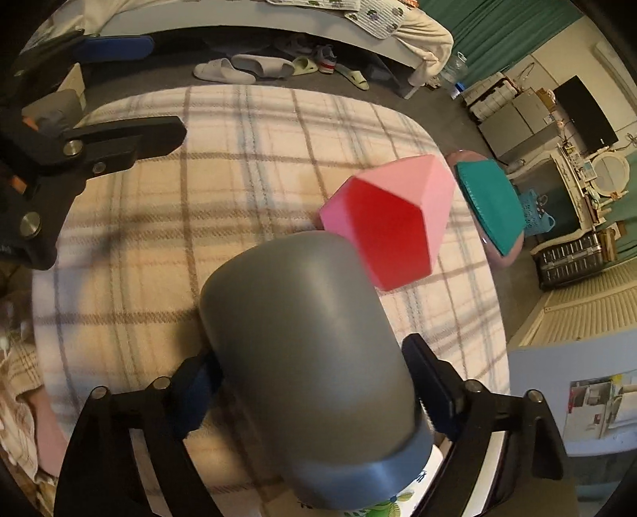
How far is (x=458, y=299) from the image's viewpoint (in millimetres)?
189

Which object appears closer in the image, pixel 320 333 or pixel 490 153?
pixel 320 333

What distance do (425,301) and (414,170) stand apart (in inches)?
3.89

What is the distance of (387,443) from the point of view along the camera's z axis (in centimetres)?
6.3

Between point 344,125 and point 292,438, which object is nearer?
point 292,438

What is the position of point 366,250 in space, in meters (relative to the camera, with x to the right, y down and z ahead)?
(0.026, -0.009, 0.131)

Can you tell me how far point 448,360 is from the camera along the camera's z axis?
169 mm

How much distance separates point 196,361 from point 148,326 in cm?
4.3

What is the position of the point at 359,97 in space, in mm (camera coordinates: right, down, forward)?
(218, -907, 1068)

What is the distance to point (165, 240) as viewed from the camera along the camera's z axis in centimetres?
11.5

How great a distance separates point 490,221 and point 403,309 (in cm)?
31.6

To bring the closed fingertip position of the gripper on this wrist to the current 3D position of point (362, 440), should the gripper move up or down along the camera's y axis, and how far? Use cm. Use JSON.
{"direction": "down", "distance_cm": 1.7}

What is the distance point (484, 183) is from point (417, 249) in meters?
0.42

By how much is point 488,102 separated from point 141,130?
2.71m

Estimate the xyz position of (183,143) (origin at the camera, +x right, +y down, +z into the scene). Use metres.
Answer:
(-0.091, -0.084, 0.132)

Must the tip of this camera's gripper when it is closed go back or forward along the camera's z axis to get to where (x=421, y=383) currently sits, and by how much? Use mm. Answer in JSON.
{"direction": "back", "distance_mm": 45}

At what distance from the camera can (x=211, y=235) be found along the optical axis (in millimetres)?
126

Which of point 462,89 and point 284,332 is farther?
point 462,89

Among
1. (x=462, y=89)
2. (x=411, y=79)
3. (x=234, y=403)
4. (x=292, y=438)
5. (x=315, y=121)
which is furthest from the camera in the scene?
(x=462, y=89)

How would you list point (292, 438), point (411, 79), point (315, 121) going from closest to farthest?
1. point (292, 438)
2. point (315, 121)
3. point (411, 79)

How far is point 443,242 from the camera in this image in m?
0.20

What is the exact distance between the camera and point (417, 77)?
104.3cm

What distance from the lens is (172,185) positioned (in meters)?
0.12

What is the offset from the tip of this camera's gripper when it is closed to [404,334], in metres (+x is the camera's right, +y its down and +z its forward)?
(0.058, 0.010, 0.029)

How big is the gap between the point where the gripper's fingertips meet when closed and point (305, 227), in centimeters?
6.5

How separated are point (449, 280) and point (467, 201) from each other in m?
0.22

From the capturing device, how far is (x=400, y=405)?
7.2 cm
